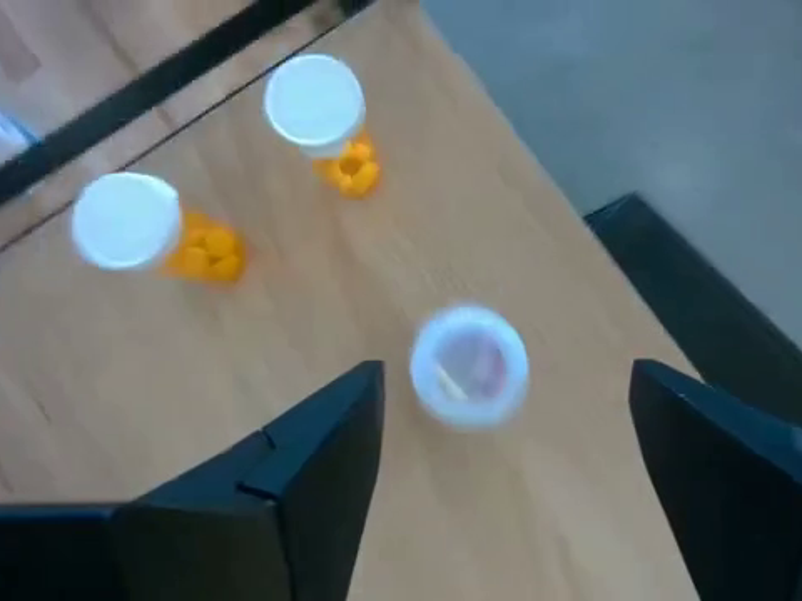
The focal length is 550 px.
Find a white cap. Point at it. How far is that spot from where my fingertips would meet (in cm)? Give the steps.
Where the fingertips would meet: pixel (529, 397), depth ≈ 10.9 cm
White cap: pixel (314, 101), depth ≈ 15.2 cm
Forward = object depth − fingertip depth = 15.2 − 10.9 = 4.3 cm
Right of the fingertips ≈ -5.5 cm
Down from the fingertips ≈ -7.5 cm
Distance = √(forward² + right² + down²) = √(4.3² + (-5.5)² + (-7.5)²) = 10.2 cm
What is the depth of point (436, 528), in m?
0.204
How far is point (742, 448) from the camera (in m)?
0.073
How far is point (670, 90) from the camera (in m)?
1.249
